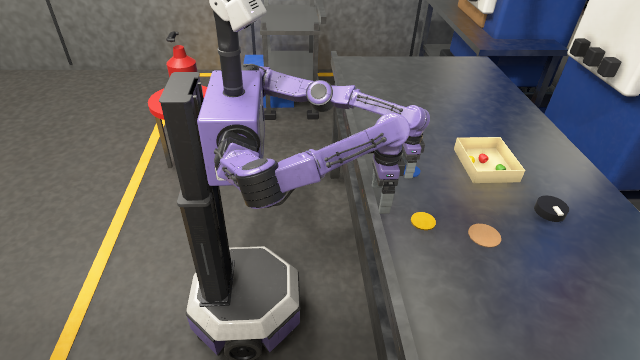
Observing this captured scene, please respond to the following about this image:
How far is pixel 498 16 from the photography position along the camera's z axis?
2.718 m

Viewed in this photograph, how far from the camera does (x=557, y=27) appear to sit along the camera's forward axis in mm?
2765

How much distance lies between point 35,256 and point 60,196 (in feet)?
1.662

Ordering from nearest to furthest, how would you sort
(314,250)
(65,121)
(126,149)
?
(314,250) < (126,149) < (65,121)

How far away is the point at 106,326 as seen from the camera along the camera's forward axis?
1944 millimetres

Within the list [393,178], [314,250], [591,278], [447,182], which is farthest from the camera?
[314,250]

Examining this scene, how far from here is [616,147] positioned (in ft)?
6.612

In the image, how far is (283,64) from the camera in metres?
3.494

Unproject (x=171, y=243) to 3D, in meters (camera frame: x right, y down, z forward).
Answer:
(-0.852, 0.364, 2.359)

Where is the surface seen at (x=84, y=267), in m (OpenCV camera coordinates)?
(-1.265, 0.470, 2.208)

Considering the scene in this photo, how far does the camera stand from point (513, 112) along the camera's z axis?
193.6 centimetres

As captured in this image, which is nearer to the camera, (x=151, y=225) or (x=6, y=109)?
(x=151, y=225)

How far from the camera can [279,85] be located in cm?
145.5

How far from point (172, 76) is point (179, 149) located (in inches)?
9.27

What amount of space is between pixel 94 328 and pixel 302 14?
2.604 m

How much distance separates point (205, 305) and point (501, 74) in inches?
76.06

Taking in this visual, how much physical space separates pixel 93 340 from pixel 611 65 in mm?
2682

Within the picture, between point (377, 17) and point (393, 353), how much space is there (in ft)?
11.315

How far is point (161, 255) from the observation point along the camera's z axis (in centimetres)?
228.8

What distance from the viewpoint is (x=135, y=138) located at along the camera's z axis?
10.430 ft

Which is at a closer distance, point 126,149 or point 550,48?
point 550,48

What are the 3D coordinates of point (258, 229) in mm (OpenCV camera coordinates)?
(-369, 297, 2466)
